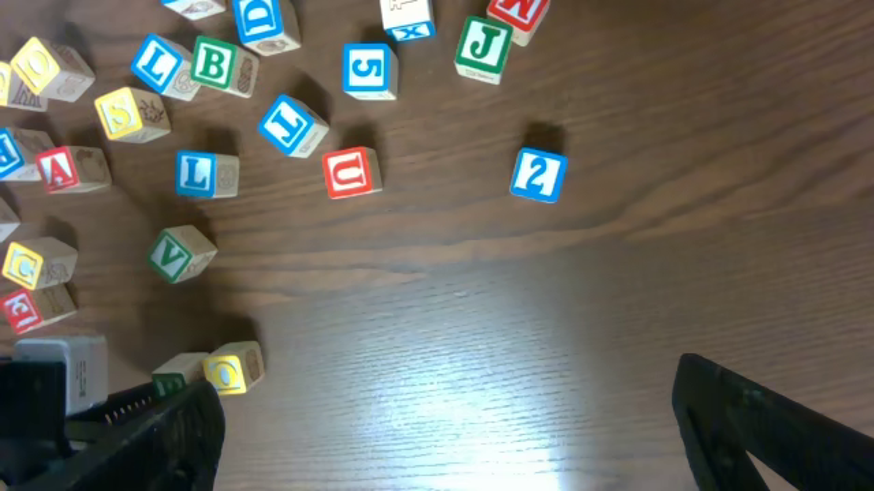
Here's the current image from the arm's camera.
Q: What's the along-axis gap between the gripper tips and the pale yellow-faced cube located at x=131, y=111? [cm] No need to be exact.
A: That'd be 24 centimetres.
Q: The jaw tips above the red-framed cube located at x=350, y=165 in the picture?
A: No.
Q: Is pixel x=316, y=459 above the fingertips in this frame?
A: No.
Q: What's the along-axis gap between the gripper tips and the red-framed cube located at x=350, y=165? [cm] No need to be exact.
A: That'd be 21 centimetres.
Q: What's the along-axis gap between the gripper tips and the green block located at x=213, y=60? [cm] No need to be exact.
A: That'd be 25 centimetres.
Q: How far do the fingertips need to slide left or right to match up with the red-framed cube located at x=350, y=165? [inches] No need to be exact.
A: It's 2 inches to the left.
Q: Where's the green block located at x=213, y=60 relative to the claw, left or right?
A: I'm going with left.
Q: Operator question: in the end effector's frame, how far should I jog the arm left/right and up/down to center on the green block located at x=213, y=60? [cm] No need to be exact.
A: The alignment correction needed for the green block located at x=213, y=60 in the gripper's own frame is 15 centimetres to the left and 6 centimetres up.
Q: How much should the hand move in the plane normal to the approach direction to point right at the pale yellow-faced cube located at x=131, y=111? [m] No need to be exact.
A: It's 0.21 metres to the left and 0.03 metres up in the gripper's frame.
